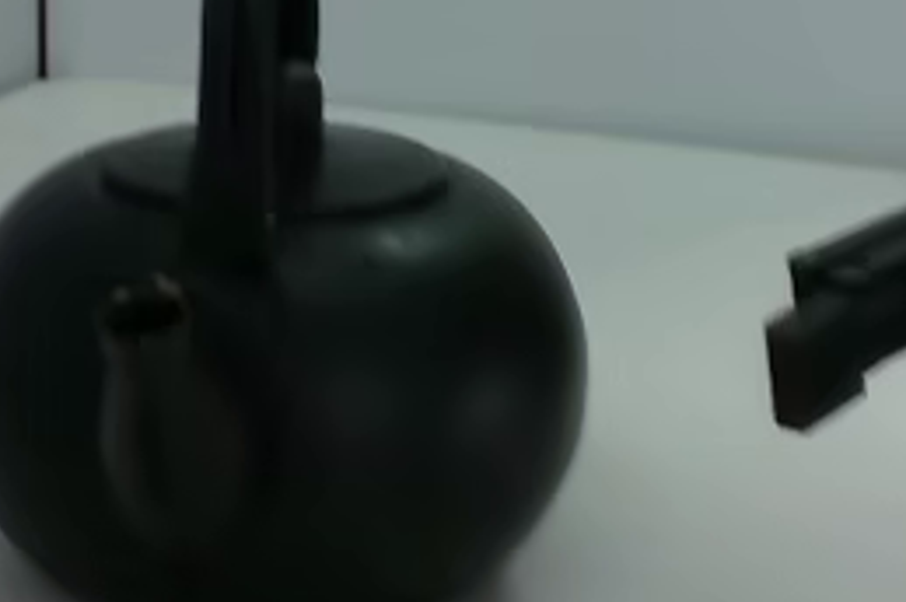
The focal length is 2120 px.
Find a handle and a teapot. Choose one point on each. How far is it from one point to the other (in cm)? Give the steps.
Handle: at (257, 145), depth: about 39.6 cm
Teapot: at (267, 365), depth: about 39.1 cm
Difference across the image: about 4.1 cm
Depth difference = 39.6 - 39.1 = 0.5 cm
Total distance = sqrt(difference across the image^2 + depth difference^2) = sqrt(4.1^2 + 0.5^2) = 4.1 cm
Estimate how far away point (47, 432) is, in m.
0.41
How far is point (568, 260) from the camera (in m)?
0.68
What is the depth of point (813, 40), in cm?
80.6
